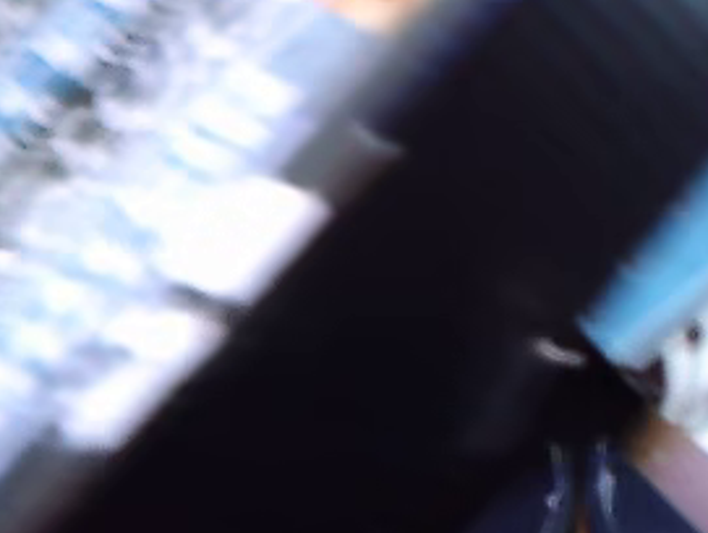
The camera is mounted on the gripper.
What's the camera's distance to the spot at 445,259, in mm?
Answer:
110 mm
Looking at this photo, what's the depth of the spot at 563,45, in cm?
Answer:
10.8 cm
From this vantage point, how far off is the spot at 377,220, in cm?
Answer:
10.6 cm
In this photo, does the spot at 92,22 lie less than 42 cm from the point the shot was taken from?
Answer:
Yes
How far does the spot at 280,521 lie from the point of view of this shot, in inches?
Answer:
4.4 in
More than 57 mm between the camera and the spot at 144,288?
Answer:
Yes
